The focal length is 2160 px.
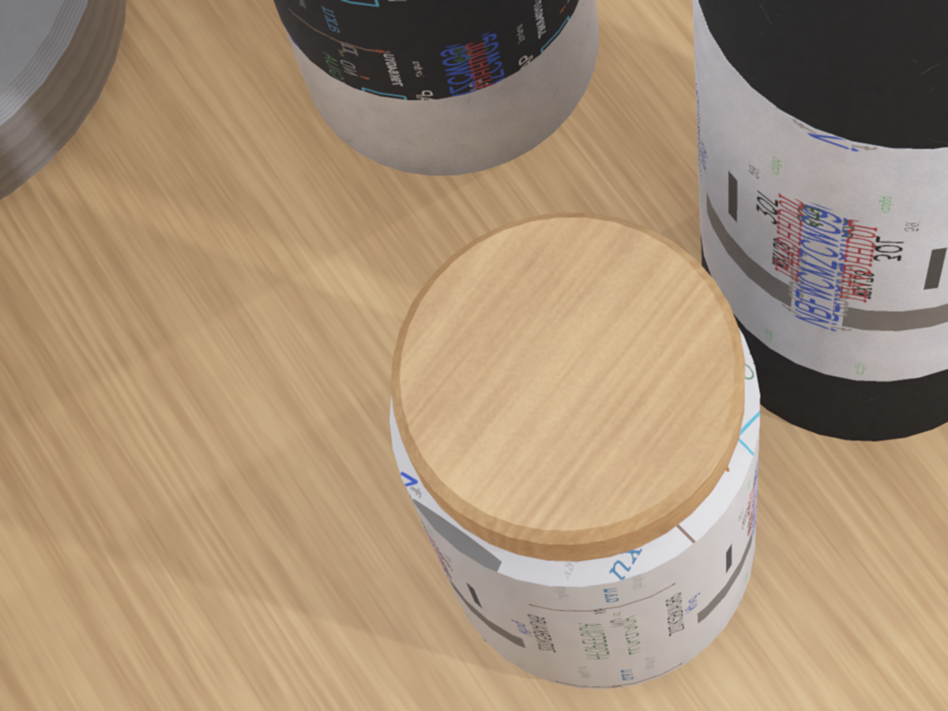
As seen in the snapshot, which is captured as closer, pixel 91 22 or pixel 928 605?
pixel 928 605

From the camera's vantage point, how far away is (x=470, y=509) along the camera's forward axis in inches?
15.15

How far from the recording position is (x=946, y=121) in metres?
0.349

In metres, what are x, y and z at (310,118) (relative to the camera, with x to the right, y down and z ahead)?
(-0.041, -0.060, 0.544)

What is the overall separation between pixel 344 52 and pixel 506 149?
0.196 feet

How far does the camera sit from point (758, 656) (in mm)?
483

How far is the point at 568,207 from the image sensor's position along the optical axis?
528 mm

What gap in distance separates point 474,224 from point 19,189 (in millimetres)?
117

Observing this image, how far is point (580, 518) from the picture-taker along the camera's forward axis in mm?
381

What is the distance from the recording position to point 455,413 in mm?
391

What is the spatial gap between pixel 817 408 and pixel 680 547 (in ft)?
0.323

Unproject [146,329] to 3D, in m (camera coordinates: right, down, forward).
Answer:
(-0.080, -0.006, 0.528)

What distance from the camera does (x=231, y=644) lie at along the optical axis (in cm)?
49.7

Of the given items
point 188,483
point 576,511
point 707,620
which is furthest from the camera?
point 188,483

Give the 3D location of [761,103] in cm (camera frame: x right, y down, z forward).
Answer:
(4.9, -4.3, 36.8)

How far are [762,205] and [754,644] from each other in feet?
0.402

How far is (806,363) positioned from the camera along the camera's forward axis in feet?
1.514

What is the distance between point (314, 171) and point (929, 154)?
0.213 metres

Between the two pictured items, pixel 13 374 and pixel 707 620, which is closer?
pixel 707 620

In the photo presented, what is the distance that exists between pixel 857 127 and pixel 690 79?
18.4cm

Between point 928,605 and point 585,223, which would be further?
point 928,605

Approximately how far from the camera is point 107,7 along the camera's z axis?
0.542 metres

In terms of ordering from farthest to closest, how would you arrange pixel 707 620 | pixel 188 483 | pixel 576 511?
1. pixel 188 483
2. pixel 707 620
3. pixel 576 511
